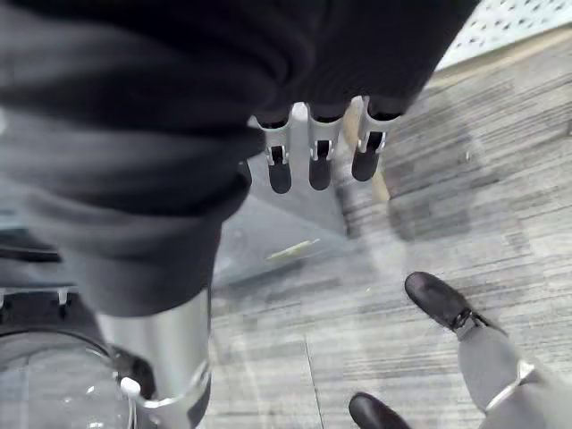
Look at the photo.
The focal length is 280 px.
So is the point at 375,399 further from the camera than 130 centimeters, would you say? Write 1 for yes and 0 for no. 0
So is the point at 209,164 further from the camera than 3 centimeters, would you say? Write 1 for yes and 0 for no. 1
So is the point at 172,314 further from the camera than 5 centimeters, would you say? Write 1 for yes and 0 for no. 1
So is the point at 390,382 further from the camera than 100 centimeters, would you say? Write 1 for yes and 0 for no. 0
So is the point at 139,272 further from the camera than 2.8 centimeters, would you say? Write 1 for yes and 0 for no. 1
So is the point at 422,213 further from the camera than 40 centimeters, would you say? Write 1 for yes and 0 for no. 1
